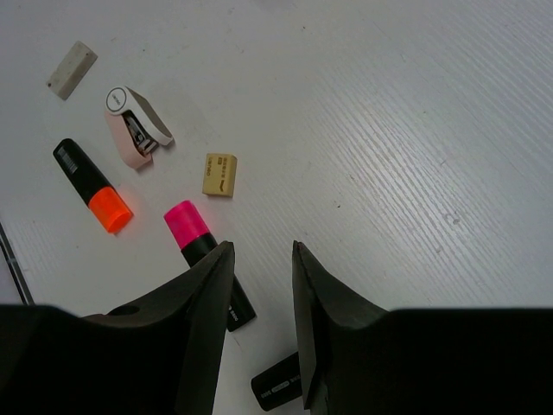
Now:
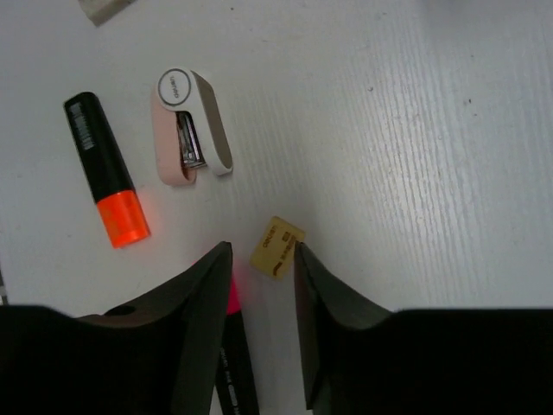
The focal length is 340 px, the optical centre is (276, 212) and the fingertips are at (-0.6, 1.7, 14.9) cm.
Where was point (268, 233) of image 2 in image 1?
[207, 165]
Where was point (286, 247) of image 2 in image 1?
[222, 168]
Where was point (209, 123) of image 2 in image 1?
[145, 112]
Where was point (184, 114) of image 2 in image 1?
[128, 114]
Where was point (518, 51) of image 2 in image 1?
out of view
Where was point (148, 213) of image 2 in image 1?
[126, 200]
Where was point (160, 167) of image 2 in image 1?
[122, 155]
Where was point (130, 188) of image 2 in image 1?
[108, 185]
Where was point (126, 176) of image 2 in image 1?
[104, 179]
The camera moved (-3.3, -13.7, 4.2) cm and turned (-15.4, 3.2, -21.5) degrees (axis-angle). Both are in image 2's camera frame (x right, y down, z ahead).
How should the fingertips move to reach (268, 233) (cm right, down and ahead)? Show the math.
Same point in image 1: (207, 165)
Lens distortion: small
Corrected for the turn = (207, 165) rotated by (15.4, -3.2, 21.5) degrees = (223, 38)
Parallax in y = 38 - 233 = -195 px
Pixels from centre = 38 - 212 = -174 px
Depth = (focal length * move down - pixels from centre * move ahead) / parallax = (340 * (-13.7) - (-174) * 4.2) / (-195) = (-4658 - (-730.8)) / (-195) = -3927.2 / (-195) = 20.1 cm
Right of the camera = (x - centre x) * depth / focal length = (268 - 276) * 20.1 / 340 = -0.5 cm
Down from the camera = (y - centre y) * depth / focal length = (233 - 212) * 20.1 / 340 = 1.2 cm
Offset = (right, down, depth) - fingertips = (-0.5, 1.2, 20.1) - (-0.6, 1.7, 14.9) = (0.1, -0.5, 5.2) cm
Between the fingers? no
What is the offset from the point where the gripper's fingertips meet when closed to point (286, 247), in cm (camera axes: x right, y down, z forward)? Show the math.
Same point in image 1: (222, 168)
Lens distortion: small
Corrected for the turn = (222, 168) rotated by (15.4, -3.2, 21.5) degrees = (237, 48)
Parallax in y = 48 - 247 = -199 px
Pixels from centre = 48 - 212 = -164 px
Depth = (focal length * move down - pixels from centre * move ahead) / parallax = (340 * (-13.7) - (-164) * 4.2) / (-199) = (-4658 - (-688.8)) / (-199) = -3969.2 / (-199) = 19.9 cm
Right of the camera = (x - centre x) * depth / focal length = (286 - 276) * 19.9 / 340 = 0.6 cm
Down from the camera = (y - centre y) * depth / focal length = (247 - 212) * 19.9 / 340 = 2.0 cm
Offset = (right, down, depth) - fingertips = (0.6, 2.0, 19.9) - (-0.6, 1.7, 14.9) = (1.2, 0.3, 5.0) cm
Between the fingers? no
